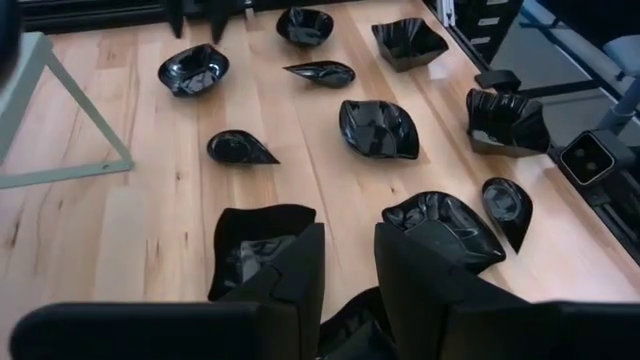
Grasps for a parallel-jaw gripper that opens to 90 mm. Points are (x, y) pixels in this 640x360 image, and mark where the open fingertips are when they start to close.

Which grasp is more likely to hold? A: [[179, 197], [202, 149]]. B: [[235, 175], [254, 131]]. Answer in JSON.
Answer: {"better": "B", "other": "slips"}

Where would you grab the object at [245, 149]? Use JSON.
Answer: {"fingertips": [[239, 174], [251, 129]]}

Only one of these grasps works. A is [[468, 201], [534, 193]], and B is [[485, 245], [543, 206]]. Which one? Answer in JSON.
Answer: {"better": "A", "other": "blocked"}

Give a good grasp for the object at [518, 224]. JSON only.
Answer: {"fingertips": [[477, 215], [530, 191]]}

